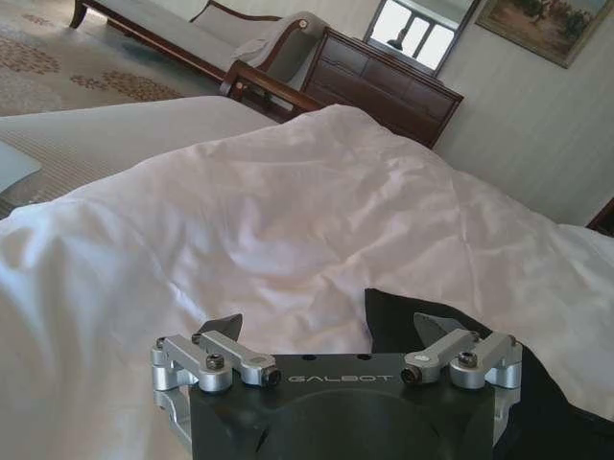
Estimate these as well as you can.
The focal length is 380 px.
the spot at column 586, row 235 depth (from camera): 146.5 centimetres
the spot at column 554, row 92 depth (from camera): 300.4 centimetres
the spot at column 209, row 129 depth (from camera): 117.0 centimetres
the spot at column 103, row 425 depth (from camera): 21.7 centimetres
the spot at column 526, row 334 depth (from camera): 52.5 centimetres
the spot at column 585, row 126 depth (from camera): 303.3 centimetres
